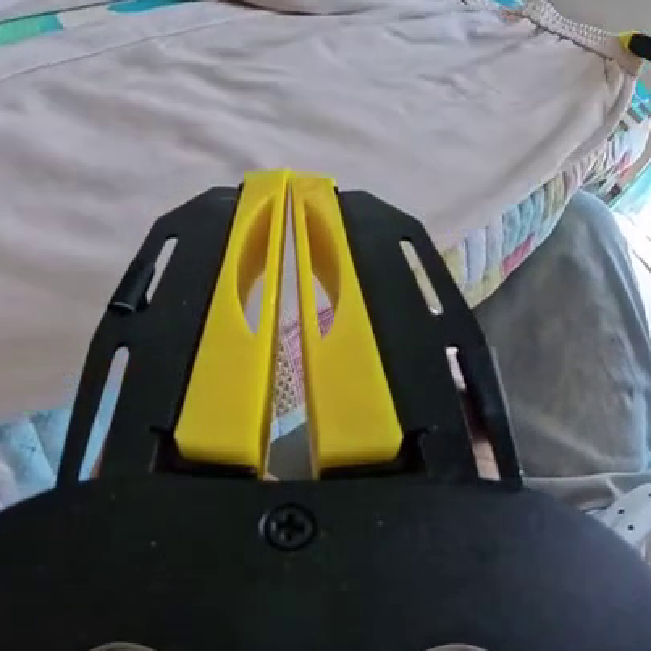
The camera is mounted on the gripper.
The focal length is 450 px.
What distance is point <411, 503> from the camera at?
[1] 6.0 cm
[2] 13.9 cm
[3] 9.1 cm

[1] 6.0 cm

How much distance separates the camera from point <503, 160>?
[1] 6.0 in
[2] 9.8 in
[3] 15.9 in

[3] 15.9 in

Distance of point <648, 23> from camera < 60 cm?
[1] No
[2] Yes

[1] No

